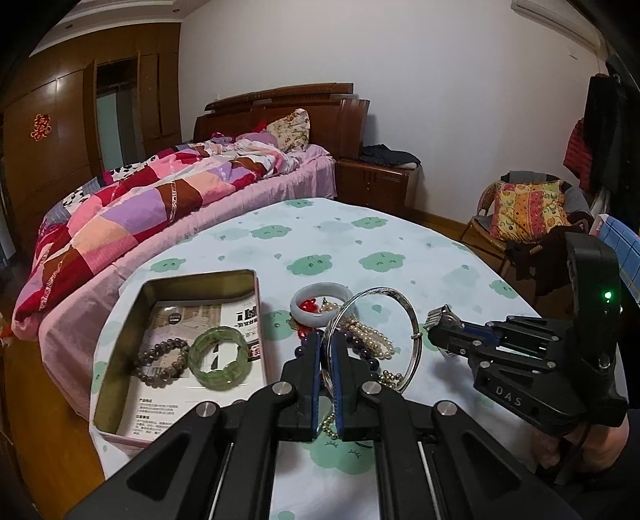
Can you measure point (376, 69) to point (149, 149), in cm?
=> Approx. 283.1 cm
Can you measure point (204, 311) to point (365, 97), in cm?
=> Approx. 197.4 cm
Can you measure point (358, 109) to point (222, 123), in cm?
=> Approx. 145.7 cm
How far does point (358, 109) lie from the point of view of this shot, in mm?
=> Approx. 1486 mm
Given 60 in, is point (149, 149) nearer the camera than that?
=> No
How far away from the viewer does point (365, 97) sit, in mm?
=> Approx. 1536 mm
